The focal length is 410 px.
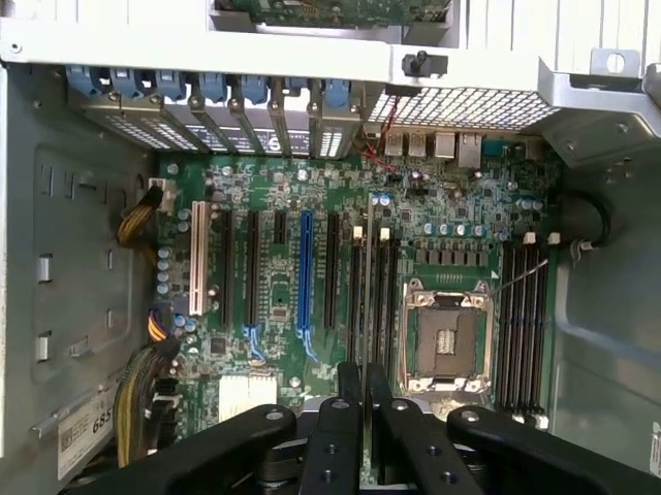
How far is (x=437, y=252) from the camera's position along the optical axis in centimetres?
32.2

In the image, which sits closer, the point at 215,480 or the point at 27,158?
the point at 215,480

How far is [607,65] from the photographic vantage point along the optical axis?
192mm

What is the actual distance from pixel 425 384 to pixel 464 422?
24.1cm

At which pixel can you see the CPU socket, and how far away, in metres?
(446, 340), 0.328 metres

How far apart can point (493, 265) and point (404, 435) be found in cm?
26.7

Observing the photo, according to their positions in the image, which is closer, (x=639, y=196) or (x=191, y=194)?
(x=639, y=196)

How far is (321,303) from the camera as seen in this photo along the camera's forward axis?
1.062 feet

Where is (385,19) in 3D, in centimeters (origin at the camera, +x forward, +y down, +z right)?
(29.6, -17.1, 4.1)

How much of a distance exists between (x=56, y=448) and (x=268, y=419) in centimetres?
18.1

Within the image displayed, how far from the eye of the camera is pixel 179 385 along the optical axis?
0.320 meters

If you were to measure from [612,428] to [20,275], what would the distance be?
1.164 ft

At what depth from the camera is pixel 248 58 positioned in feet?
0.543

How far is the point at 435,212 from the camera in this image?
326 millimetres

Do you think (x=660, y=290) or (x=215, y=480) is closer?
(x=215, y=480)

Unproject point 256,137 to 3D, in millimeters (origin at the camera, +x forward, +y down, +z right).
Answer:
(261, -74, -47)

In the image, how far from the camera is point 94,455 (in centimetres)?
25.1

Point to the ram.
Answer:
(368, 289)

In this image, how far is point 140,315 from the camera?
0.306m
